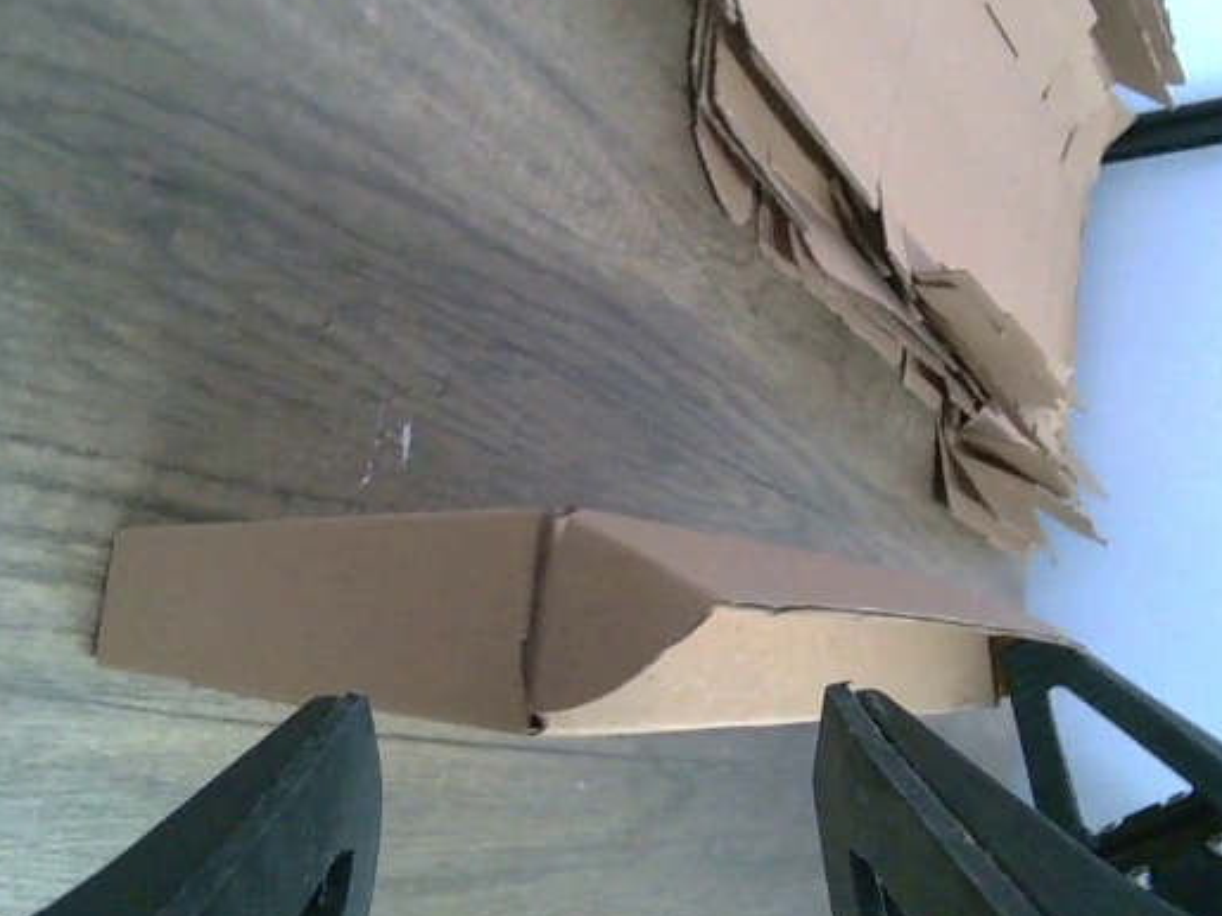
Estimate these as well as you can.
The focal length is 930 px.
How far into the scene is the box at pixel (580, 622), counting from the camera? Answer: Its depth is about 12.1 cm.
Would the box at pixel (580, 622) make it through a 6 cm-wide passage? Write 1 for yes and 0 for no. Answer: 1
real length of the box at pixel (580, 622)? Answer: 24.2 cm, roughly.
